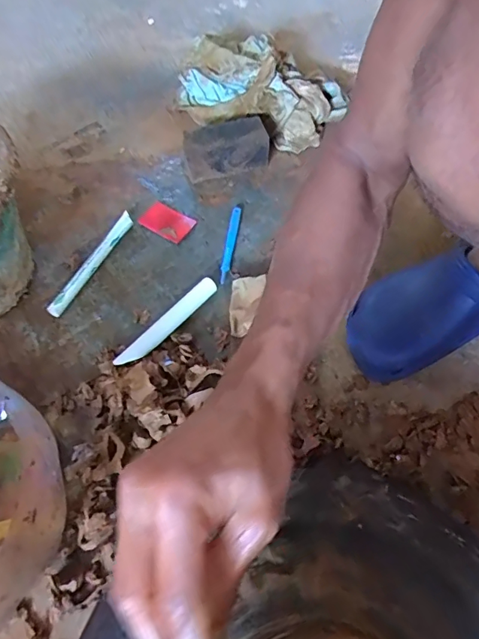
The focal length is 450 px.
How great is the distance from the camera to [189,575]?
7.92 inches

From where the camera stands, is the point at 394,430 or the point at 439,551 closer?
the point at 439,551

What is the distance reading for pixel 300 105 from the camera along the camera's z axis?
0.654 m

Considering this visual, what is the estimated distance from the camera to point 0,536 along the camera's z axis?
0.414m

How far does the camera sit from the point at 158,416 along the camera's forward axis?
441 millimetres

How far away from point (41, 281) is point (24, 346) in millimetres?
92

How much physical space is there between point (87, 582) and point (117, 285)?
331 mm

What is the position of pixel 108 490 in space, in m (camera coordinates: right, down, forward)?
(-0.124, 0.162, 0.427)

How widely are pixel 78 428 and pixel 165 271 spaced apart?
8.76 inches

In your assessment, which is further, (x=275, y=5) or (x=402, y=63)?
(x=275, y=5)

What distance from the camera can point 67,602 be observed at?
15.26 inches

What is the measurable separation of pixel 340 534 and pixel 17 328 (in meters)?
0.437

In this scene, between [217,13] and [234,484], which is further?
[217,13]

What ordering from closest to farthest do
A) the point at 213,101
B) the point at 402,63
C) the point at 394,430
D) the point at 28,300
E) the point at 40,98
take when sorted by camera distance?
the point at 402,63, the point at 394,430, the point at 28,300, the point at 213,101, the point at 40,98

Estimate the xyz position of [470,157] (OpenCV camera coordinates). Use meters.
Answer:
(0.081, -0.057, 0.158)

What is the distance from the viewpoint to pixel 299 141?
0.676 meters

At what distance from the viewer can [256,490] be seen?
0.227m

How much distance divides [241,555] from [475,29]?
0.777ft

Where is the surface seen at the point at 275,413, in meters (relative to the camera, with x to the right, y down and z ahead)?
(0.020, 0.053, 0.254)

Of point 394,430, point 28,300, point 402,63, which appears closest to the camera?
point 402,63

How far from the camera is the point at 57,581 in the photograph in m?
0.409

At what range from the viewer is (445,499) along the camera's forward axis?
43.1 centimetres

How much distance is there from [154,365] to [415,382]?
0.286m
